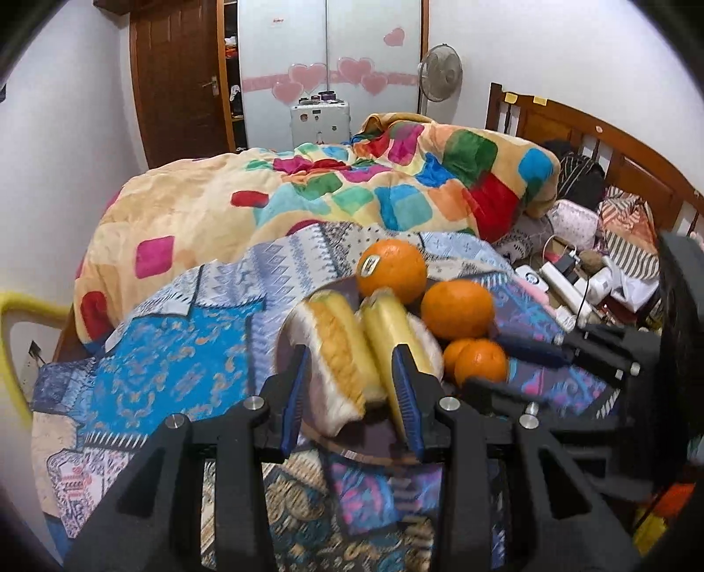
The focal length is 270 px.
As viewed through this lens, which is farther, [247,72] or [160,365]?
[247,72]

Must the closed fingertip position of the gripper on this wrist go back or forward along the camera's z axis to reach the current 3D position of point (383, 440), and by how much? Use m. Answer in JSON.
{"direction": "forward", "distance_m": 0.029}

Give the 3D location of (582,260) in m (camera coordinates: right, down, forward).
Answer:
(0.703, -0.072, 0.605)

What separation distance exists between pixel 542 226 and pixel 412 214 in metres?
0.437

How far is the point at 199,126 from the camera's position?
1.808 metres

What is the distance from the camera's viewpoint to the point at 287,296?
0.373m

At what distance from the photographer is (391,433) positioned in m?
0.166

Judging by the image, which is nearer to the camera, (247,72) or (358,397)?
(358,397)

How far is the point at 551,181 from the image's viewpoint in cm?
51.4

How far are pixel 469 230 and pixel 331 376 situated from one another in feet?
1.584

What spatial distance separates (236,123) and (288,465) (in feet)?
6.654

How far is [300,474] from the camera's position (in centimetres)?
15.1

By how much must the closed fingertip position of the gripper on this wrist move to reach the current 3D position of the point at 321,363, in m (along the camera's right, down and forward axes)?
(-0.018, 0.011, 0.022)

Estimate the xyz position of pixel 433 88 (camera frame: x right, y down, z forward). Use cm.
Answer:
(50.1, -121.6, 130.2)

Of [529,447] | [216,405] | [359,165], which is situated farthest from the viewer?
[359,165]

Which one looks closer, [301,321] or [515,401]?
[515,401]

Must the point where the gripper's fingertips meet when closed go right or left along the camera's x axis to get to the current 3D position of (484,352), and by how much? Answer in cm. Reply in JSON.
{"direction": "right", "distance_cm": 8.3}

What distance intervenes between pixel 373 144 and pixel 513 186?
24.31 inches

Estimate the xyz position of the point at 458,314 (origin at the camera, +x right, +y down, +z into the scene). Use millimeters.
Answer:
(79, 23, 191)

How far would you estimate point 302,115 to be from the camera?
135.8 centimetres

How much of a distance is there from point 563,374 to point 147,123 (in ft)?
9.503

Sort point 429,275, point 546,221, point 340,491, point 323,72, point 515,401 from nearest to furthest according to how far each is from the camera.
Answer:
point 515,401 < point 340,491 < point 429,275 < point 546,221 < point 323,72

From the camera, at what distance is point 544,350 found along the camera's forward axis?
0.137 m

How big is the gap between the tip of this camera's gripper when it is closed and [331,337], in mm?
36

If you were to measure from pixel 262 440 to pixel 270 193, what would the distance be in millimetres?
605

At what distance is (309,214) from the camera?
1.415 feet

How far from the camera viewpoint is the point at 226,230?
0.443 metres
